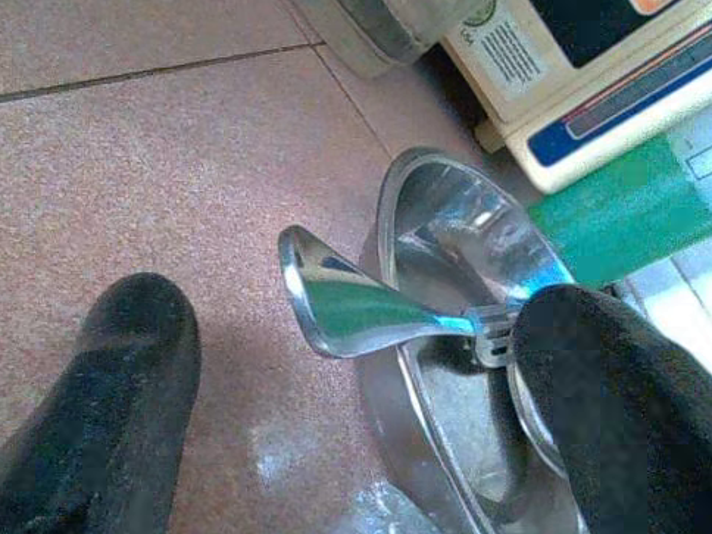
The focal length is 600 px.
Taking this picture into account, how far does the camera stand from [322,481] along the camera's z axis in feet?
0.445

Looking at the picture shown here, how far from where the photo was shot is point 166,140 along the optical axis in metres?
0.152

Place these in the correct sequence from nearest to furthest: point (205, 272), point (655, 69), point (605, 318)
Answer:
point (605, 318), point (205, 272), point (655, 69)

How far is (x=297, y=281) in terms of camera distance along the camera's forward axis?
0.091 m

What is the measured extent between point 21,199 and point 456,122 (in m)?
0.253

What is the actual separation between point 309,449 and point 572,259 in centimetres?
23.0

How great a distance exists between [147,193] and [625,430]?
0.363 feet

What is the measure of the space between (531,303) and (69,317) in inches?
3.36

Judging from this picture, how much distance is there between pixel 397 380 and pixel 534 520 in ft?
0.329

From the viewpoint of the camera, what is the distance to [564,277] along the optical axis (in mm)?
243

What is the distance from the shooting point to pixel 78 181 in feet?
0.410

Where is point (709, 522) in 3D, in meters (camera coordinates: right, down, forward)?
(0.036, 0.026, 0.062)

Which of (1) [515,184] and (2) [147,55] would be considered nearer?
(2) [147,55]

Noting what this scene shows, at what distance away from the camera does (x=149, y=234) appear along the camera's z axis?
13.3cm

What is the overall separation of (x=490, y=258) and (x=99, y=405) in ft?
0.617

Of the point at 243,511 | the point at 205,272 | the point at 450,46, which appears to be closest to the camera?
the point at 243,511

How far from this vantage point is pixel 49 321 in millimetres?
106

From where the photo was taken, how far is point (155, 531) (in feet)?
0.235

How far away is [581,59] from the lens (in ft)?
0.945

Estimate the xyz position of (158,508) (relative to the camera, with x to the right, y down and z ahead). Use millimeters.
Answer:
(-25, 30, 72)

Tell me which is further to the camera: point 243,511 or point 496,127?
point 496,127

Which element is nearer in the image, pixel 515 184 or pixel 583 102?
pixel 583 102

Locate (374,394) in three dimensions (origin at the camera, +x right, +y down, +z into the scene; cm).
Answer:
(0.4, 2.9, 13.5)
